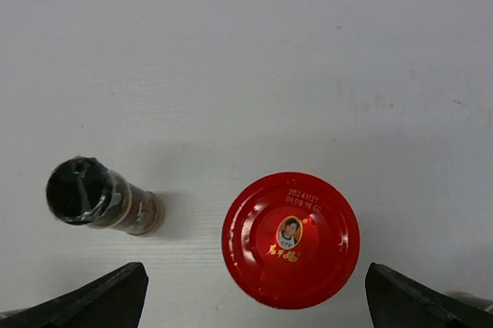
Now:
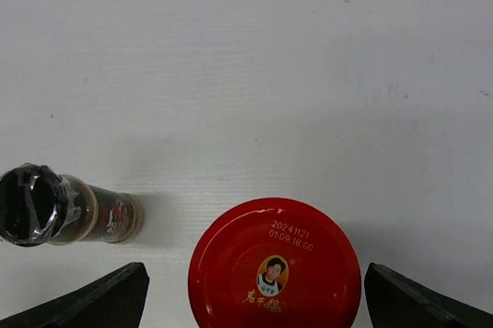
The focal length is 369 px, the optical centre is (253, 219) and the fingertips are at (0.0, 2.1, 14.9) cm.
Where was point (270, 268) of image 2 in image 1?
[287, 226]
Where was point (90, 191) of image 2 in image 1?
[126, 183]
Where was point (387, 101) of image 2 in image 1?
[374, 109]
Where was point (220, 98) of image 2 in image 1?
[232, 109]
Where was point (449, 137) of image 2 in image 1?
[428, 139]
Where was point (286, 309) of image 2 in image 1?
[301, 259]
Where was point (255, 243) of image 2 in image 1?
[275, 207]
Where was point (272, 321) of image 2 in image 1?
[290, 269]
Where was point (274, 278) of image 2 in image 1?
[291, 234]
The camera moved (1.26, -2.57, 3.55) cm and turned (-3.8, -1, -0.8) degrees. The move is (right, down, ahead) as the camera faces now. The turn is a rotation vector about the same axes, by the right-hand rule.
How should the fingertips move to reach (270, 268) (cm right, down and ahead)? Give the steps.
Match in image 1: (287, 226)
Lens distortion: small
With the camera's turn undone = (287, 226) rotated by (3.8, 1, 0.8) degrees = (294, 202)
Disparity in y = 202 - 268 = -66 px
Pixels from centre = 202 - 219 = -17 px
Depth = (focal length × move down - pixels from centre × move ahead) / disparity = (369 × (-2.57) - (-17) × 3.55) / (-66) = (-948.33 - (-60.35)) / (-66) = -887.98 / (-66) = 13.5 cm
Right of the camera = (x - centre x) × depth / focal length = (270 - 253) × 13.5 / 369 = 0.6 cm
Down from the camera = (y - centre y) × depth / focal length = (268 - 219) × 13.5 / 369 = 1.8 cm
Offset = (right, down, depth) - fingertips = (0.6, 1.8, 13.5) - (0.0, 2.1, 14.9) = (0.6, -0.3, -1.4) cm
Is that point where the fingertips would close? maybe
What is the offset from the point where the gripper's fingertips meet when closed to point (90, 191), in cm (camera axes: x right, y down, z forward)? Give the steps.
Match in image 1: (126, 183)
Lens distortion: small
With the camera's turn undone = (126, 183) rotated by (3.8, 1, 0.8) degrees = (133, 157)
Disparity in x = 133 - 90 = 43 px
Pixels from centre = 133 - 253 = -120 px
Depth = (focal length × move right - pixels from centre × move ahead) / disparity = (369 × 1.26 - (-120) × 3.55) / 43 = (464.94 - (-426)) / 43 = 890.94 / 43 = 20.7 cm
Right of the camera = (x - centre x) × depth / focal length = (90 - 253) × 20.7 / 369 = -9.1 cm
Down from the camera = (y - centre y) × depth / focal length = (191 - 219) × 20.7 / 369 = -1.6 cm
Offset = (right, down, depth) - fingertips = (-9.1, -1.6, 20.7) - (0.0, 2.1, 14.9) = (-9.1, -3.7, 5.8) cm
Is that point where the fingertips would close? no
